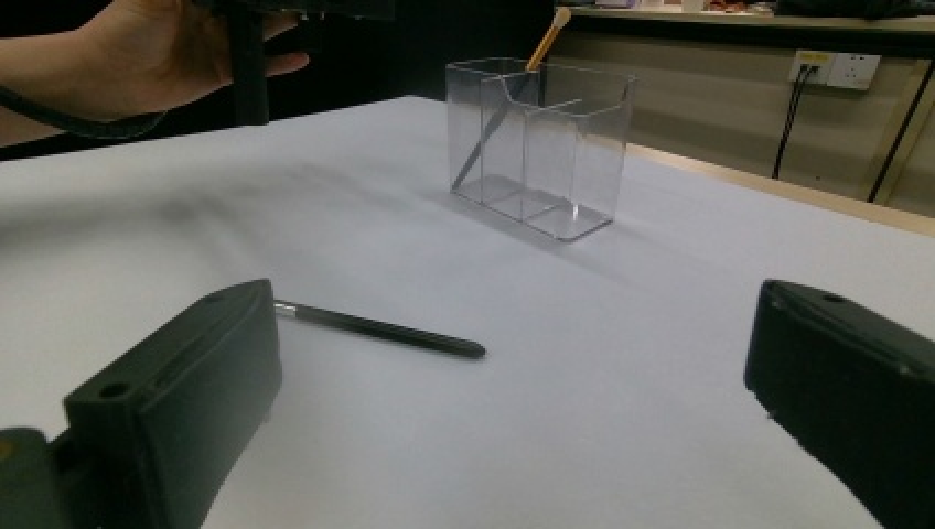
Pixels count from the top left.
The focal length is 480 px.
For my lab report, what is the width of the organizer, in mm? 135 millimetres.
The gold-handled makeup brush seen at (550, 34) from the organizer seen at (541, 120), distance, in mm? 92 millimetres.
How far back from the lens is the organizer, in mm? 302 millimetres.
